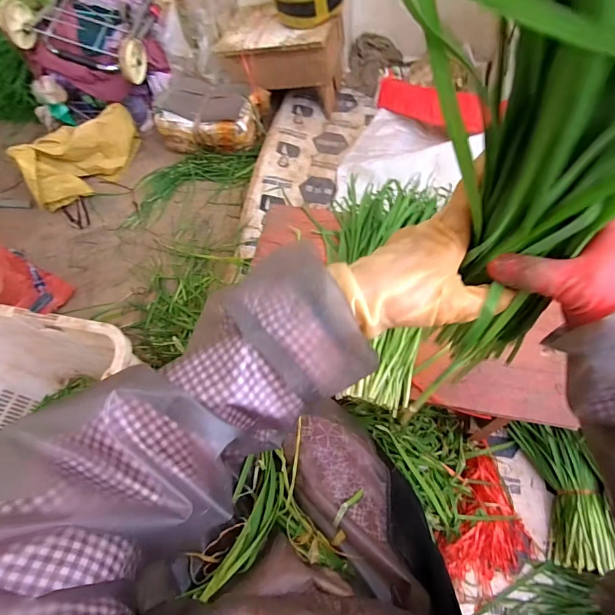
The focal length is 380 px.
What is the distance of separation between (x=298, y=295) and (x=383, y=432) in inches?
21.76

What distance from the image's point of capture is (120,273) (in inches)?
52.31

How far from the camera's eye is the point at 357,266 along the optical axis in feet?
0.948

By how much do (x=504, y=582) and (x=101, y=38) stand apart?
6.709 feet

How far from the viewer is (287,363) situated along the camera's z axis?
0.840 feet

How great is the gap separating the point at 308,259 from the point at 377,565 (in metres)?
0.365

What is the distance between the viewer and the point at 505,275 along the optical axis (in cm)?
26.2

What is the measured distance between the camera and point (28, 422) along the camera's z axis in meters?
0.242

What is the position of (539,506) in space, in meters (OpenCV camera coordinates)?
(0.536, 0.461, 0.838)

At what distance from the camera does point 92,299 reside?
1349 millimetres

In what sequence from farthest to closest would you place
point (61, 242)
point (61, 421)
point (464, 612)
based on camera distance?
1. point (61, 242)
2. point (464, 612)
3. point (61, 421)

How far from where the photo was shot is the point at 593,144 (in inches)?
7.06

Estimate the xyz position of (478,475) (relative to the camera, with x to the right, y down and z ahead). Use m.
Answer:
(0.382, 0.376, 0.817)

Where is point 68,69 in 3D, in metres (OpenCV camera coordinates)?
(-0.861, -0.851, 1.473)

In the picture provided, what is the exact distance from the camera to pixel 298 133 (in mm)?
1513

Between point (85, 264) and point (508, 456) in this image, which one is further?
point (85, 264)

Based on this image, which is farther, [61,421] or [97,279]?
[97,279]

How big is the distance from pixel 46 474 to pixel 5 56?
2.099m

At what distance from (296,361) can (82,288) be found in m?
1.317

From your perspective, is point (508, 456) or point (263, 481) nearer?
point (263, 481)

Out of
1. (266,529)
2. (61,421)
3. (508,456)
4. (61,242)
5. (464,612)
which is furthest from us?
(61,242)

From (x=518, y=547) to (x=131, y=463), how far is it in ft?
2.920

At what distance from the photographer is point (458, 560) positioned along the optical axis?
0.748 m
